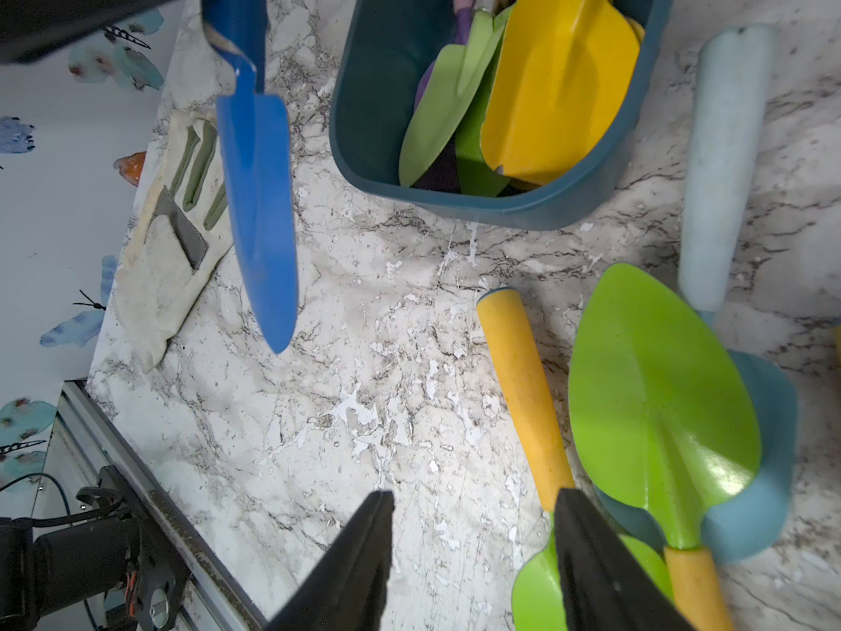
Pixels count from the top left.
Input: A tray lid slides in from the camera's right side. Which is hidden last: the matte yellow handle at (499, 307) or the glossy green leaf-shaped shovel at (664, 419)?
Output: the matte yellow handle
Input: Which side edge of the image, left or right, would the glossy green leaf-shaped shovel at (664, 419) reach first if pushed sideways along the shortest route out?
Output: right
